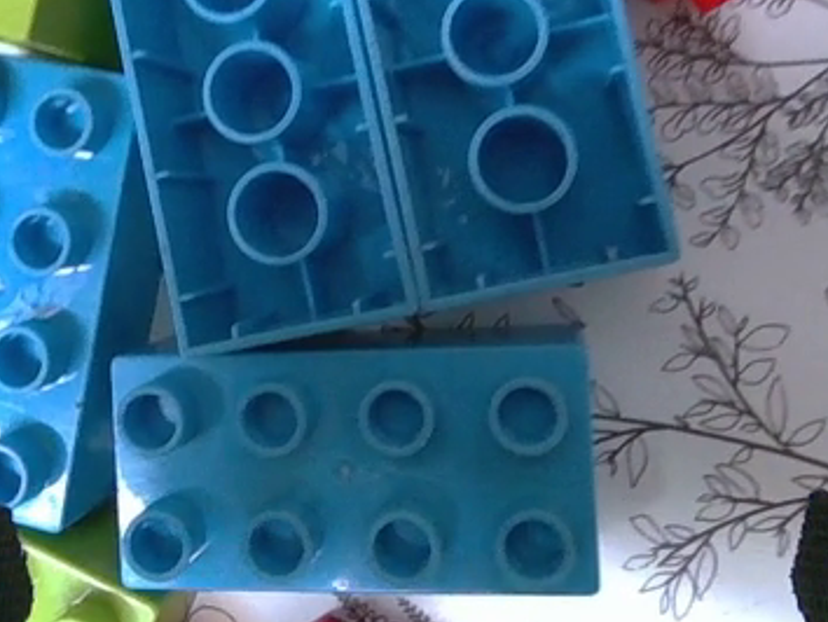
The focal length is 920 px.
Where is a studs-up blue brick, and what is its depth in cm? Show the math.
Pixel: (356, 468)
Opposite edges: (118, 478), (593, 459)
Span in pixels = sqrt((593 - 118)^2 + (478 - 459)^2) = 475 px
Real span: about 6.2 cm
Distance = focal length * real span / span in pixels = 920 * 6.2 / 475 = 12.0 cm
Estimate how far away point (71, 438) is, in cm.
12.4
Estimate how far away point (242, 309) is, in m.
0.122
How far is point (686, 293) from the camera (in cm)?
12.9
